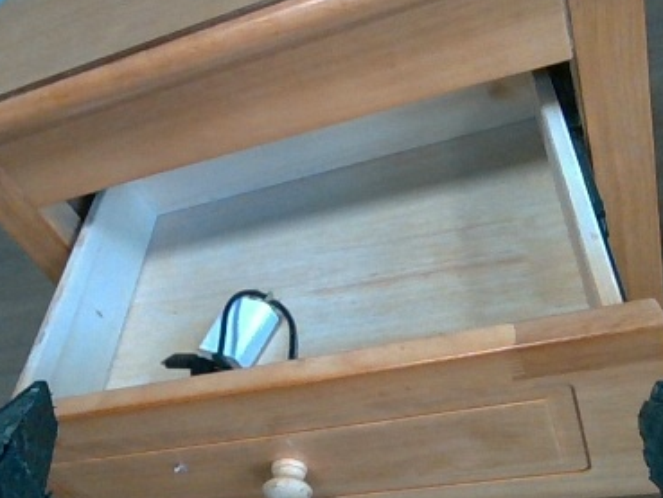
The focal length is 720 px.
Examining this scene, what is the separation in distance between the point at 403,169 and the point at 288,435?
269 mm

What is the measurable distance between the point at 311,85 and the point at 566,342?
217 mm

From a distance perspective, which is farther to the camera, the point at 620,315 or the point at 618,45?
the point at 618,45

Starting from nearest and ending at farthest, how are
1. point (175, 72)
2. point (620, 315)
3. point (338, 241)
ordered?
1. point (620, 315)
2. point (175, 72)
3. point (338, 241)

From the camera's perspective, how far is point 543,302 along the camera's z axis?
1.410 ft

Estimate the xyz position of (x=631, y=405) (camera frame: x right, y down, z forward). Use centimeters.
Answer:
(13.0, 6.8, 32.1)

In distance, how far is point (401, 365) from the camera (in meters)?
0.309

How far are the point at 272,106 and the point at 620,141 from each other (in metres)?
0.213

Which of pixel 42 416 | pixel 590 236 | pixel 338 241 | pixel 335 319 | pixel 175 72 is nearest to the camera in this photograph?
pixel 42 416

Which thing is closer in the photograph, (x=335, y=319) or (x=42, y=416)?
(x=42, y=416)

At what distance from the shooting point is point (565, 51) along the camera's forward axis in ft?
1.328

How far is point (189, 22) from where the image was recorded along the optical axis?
0.405 m

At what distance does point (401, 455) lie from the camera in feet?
1.185

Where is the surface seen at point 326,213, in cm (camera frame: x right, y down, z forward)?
(-0.5, -2.8, 56.0)

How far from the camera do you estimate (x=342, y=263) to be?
0.515 metres

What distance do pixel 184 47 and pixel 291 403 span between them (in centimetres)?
20.7

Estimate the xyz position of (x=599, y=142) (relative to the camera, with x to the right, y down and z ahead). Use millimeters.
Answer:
(162, -65, 447)

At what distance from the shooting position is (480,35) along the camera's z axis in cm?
39.8

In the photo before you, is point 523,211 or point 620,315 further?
point 523,211

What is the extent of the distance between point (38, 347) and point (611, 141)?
15.13 inches

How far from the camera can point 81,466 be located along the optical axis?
0.393m

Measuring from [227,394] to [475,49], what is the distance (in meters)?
0.232

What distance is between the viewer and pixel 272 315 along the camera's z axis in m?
0.482
